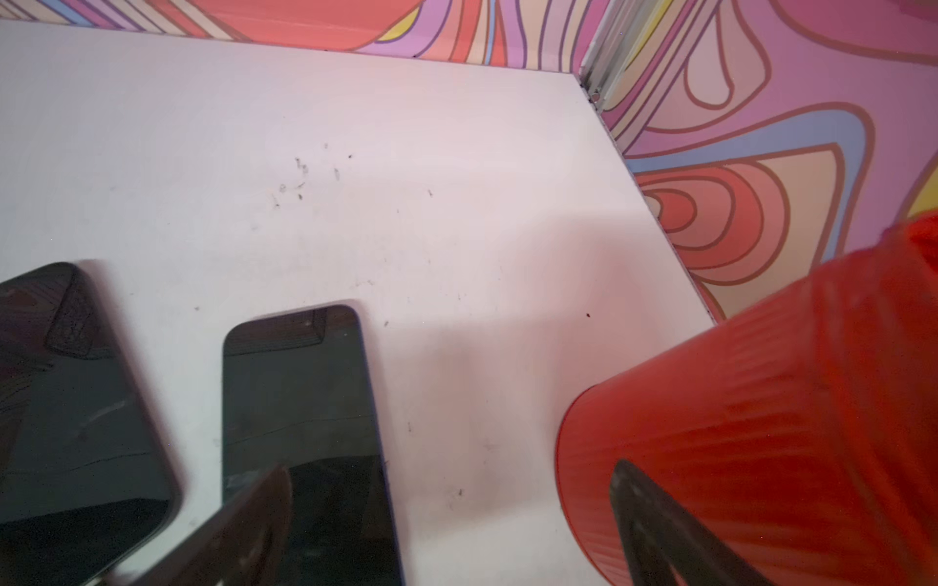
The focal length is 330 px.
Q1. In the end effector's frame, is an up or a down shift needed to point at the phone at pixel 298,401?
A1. Down

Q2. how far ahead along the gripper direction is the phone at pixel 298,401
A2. 6.7 cm

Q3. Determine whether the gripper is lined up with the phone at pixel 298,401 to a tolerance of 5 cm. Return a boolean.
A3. False

